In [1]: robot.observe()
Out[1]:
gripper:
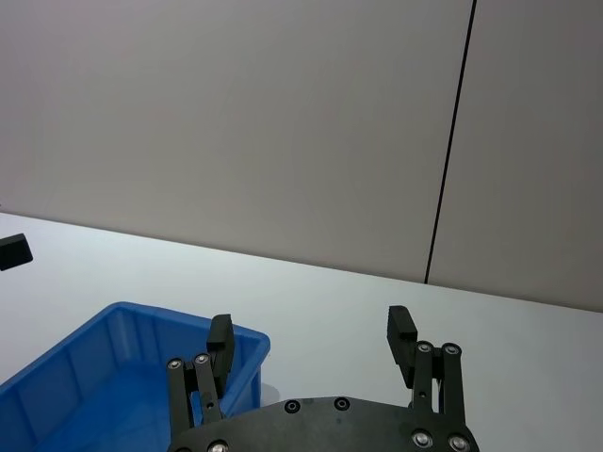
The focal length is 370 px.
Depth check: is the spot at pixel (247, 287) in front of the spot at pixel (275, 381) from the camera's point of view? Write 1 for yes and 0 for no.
0

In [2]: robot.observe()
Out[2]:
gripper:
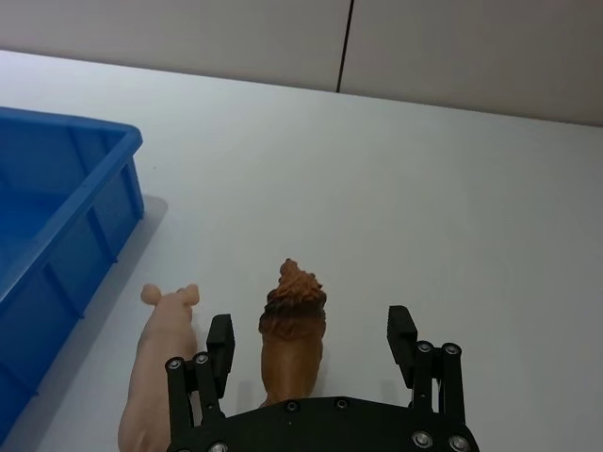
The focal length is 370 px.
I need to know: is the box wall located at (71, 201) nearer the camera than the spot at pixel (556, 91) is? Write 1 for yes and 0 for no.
1

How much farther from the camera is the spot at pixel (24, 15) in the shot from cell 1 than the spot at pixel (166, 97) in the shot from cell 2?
15.3 cm.

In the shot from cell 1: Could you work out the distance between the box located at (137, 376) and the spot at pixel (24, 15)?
62.4 cm.

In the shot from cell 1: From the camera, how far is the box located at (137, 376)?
38.3 cm.

